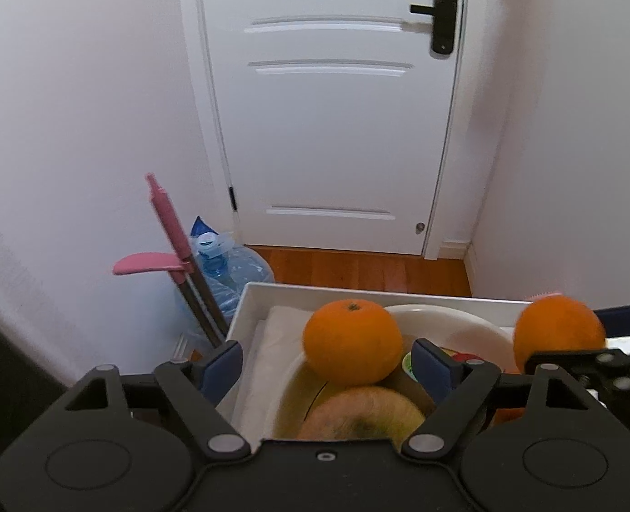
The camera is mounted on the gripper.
Point 590,139 to the orange at 352,342, how far? Give it in inches. Format: JSON Answer: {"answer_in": 26.6}
The white bowl at 457,325: more than 7 inches from the lens or not? Format: JSON Answer: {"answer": true}
